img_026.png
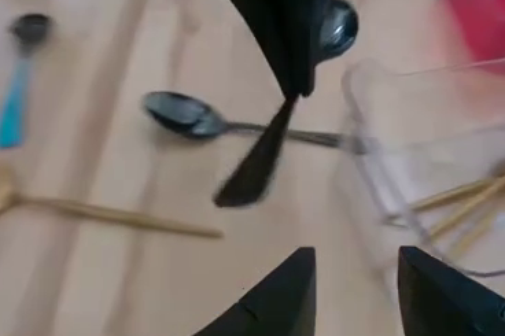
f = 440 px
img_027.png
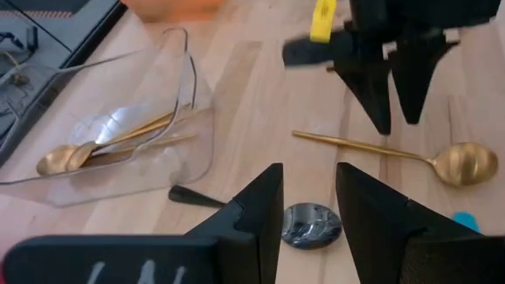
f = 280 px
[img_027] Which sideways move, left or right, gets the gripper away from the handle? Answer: Left
